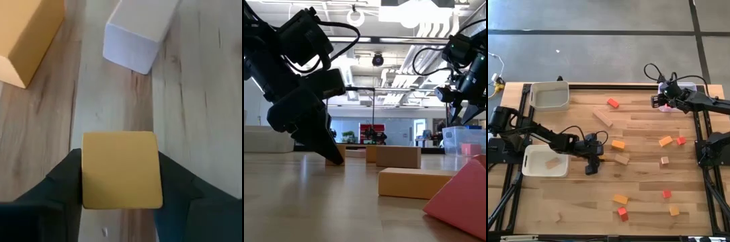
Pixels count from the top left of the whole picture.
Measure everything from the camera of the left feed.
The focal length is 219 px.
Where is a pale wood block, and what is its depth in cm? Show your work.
Pixel: (138, 30)
Opposite edges: (110, 16), (164, 38)
Size in pixels = √((164 - 110)² + (38 - 16)²) = 58 px
Real size ≈ 2.9 cm
Depth = focal length × real size / size in pixels = 219 × 2.9 / 58 = 11.0 cm
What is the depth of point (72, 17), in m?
0.147
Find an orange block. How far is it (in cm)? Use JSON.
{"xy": [11, 35], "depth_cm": 10.5}
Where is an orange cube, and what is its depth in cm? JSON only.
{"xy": [121, 170], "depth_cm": 8.3}
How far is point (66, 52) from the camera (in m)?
0.137
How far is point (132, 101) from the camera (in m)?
0.126
